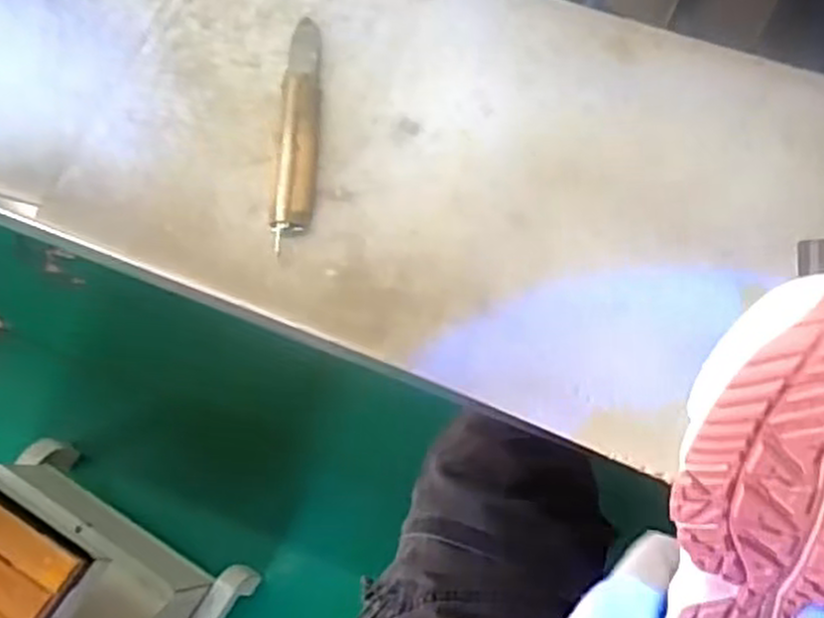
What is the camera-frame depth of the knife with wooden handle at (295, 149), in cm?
54.9
